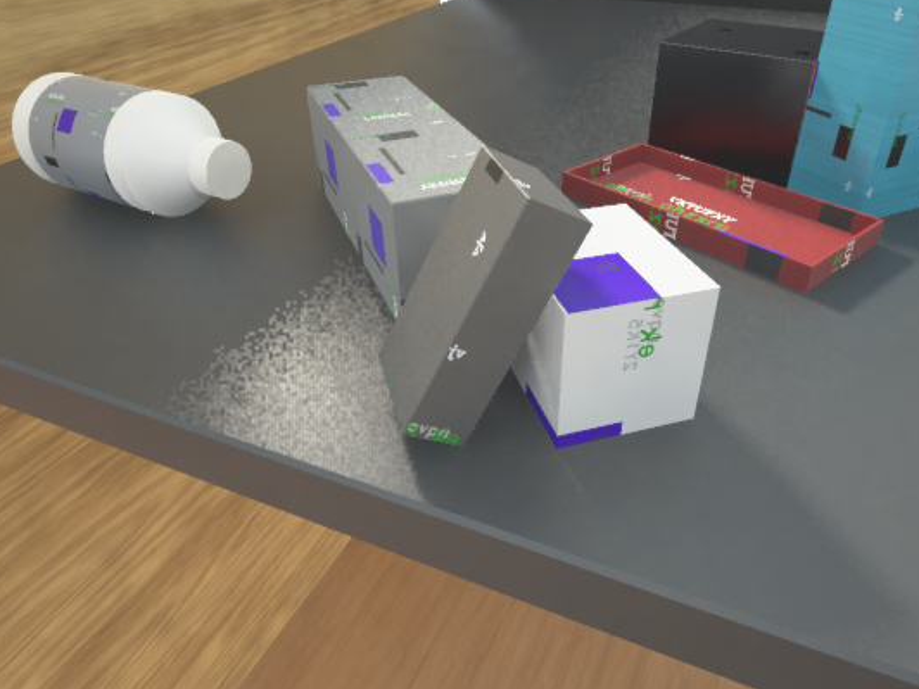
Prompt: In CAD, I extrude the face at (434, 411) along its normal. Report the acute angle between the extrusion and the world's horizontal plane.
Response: 0°

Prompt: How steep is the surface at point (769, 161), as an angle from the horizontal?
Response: 90°

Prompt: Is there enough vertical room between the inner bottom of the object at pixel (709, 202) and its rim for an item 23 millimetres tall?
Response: nope

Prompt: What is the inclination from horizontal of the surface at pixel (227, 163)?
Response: 90°

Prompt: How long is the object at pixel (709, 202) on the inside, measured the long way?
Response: 151 millimetres

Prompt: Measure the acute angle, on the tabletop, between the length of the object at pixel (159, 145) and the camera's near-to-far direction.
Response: 57°

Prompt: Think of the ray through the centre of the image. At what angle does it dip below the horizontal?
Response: 35°

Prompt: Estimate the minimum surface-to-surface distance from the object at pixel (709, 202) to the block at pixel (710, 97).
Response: 7 millimetres

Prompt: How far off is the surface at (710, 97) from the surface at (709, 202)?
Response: 69 millimetres

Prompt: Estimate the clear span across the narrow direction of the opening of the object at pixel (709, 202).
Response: 69 millimetres

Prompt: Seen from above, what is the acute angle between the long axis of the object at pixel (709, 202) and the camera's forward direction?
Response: 38°

